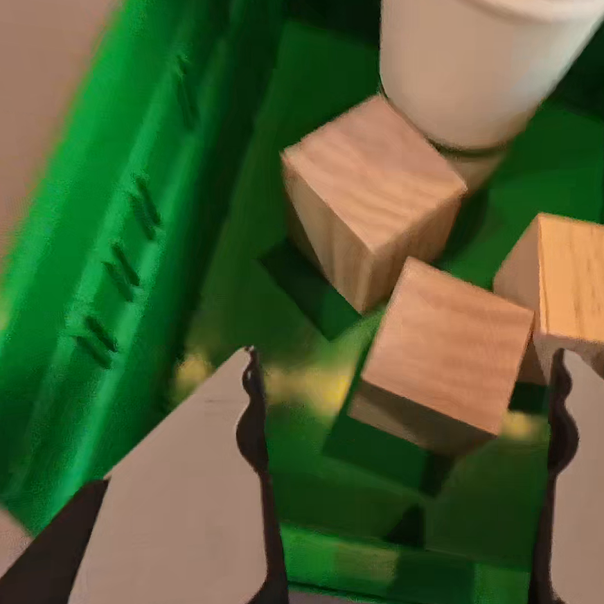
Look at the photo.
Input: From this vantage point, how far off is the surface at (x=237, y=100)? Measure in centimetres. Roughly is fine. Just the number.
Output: 27
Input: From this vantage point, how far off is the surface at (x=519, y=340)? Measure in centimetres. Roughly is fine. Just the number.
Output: 19
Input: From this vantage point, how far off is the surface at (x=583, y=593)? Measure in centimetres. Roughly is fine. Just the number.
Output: 6
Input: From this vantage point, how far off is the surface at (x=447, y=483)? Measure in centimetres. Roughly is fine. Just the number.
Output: 22
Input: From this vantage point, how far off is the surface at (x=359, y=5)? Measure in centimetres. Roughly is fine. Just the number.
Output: 31
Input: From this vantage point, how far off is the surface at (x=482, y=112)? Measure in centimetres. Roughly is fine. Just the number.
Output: 22
